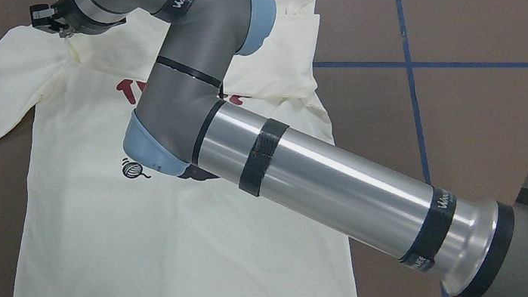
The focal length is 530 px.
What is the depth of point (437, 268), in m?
0.47
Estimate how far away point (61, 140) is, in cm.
85.1
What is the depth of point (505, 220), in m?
0.45
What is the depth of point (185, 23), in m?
0.53
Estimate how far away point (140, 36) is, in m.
0.84
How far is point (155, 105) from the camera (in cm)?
53.8
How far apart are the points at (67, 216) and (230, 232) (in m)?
0.25
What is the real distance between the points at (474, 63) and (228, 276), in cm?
55.7
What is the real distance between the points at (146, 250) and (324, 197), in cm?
36.7
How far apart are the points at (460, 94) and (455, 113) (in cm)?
4.2
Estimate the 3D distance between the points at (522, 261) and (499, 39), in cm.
62.4
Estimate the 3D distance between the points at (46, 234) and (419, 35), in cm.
71.1
